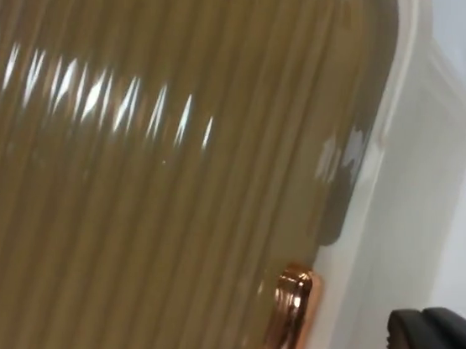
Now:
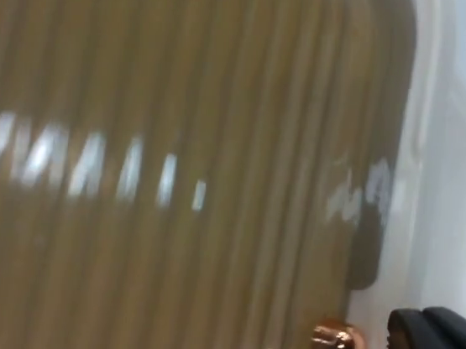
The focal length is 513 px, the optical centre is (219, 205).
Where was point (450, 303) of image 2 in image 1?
[404, 261]
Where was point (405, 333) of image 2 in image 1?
on the gripper
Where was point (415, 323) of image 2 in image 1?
on the gripper
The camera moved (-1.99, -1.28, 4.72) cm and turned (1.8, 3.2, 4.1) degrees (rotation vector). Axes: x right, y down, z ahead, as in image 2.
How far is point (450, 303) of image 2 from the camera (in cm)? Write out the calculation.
Match in image 1: (404, 261)
Lens distortion: small
Without the rotation = (404, 261) rotated by (-1.8, -3.2, -4.1) degrees = (377, 264)
Shift in x = 377 - 450 = -73 px
Pixels from centre = 377 - 219 = 158 px
Depth = (focal length * move right - pixels from centre * move ahead) / shift = (513 * (-1.99) - 158 * 4.72) / (-73) = (-1020.87 - 745.76) / (-73) = -1766.63 / (-73) = 24.2 cm
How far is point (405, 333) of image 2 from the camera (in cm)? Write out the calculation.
Match in image 1: it moves with the camera, so can't triangulate
Depth by eye ≈ 10.8 cm
